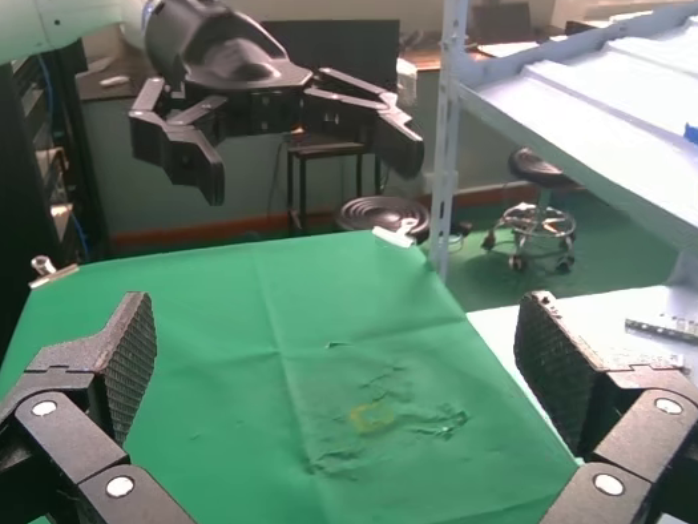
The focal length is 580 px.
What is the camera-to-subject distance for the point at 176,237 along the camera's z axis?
2.385 metres

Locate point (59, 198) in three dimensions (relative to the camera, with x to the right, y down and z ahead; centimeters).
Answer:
(-97.5, -21.3, 188.2)

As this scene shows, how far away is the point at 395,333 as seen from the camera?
2.423ft

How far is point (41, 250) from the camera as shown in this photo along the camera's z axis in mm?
1585

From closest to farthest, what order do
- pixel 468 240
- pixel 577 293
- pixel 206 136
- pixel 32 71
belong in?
pixel 206 136 < pixel 32 71 < pixel 577 293 < pixel 468 240

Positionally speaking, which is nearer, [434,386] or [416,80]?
[434,386]

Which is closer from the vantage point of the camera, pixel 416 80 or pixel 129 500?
pixel 129 500

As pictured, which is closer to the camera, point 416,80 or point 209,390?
point 209,390

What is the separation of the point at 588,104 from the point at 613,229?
7.382ft

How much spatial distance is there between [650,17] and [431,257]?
0.417 metres

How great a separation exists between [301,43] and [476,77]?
134.7 centimetres

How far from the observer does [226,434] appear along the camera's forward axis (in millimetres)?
585

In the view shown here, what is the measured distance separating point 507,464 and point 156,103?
46.0 centimetres

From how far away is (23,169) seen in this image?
1472mm

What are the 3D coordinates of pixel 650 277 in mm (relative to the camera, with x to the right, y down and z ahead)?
(1179, 62, 2359)

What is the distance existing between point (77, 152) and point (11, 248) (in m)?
0.511

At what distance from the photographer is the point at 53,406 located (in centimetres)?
9.7

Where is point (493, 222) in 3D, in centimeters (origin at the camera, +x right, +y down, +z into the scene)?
(65.2, -17.6, 269.2)

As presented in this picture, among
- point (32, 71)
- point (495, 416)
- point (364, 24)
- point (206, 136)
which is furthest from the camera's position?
point (364, 24)

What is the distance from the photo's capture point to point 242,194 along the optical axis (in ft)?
7.854

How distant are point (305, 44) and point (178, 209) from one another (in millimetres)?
852

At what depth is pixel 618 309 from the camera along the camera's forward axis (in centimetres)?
95.3

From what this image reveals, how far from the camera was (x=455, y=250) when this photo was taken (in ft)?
8.155
